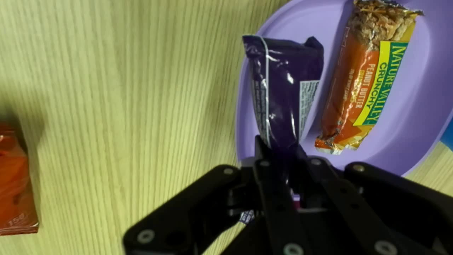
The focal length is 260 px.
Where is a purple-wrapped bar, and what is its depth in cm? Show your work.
Pixel: (286, 84)
Edge pixels: (283, 39), (283, 149)
Size in pixels = 149 - 39 = 110 px
True size: about 5.4 cm
Distance from the camera = focal length * true size / size in pixels = 260 * 5.4 / 110 = 12.8 cm
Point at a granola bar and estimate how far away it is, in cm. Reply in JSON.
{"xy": [365, 81], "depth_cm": 20.0}
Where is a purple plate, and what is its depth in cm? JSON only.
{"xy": [420, 117], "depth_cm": 24.6}
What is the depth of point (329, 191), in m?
0.099
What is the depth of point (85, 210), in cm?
27.0
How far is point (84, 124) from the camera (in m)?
0.220
